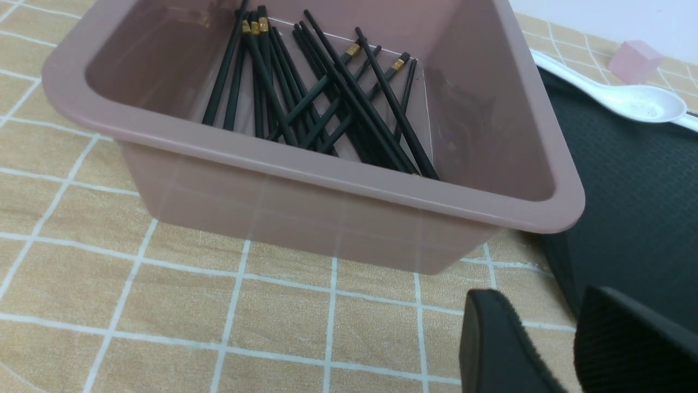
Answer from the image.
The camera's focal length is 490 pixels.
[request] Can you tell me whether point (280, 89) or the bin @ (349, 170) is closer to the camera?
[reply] bin @ (349, 170)
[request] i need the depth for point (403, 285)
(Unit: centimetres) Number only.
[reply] 27.1
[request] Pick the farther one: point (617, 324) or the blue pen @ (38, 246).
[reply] not visible
